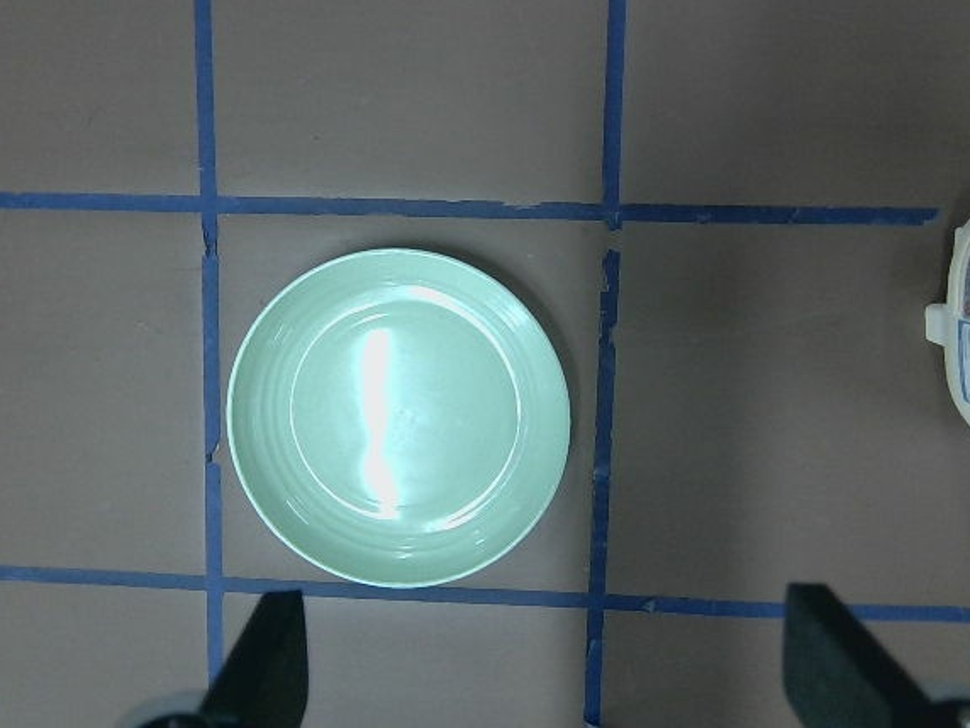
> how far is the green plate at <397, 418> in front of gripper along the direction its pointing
31.5 cm in the pointing direction.
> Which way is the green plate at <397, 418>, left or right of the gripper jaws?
From what I can see, left.
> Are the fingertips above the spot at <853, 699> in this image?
Yes.
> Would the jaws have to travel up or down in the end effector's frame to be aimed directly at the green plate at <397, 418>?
You'd move down.
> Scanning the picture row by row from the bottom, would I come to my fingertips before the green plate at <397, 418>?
Yes.
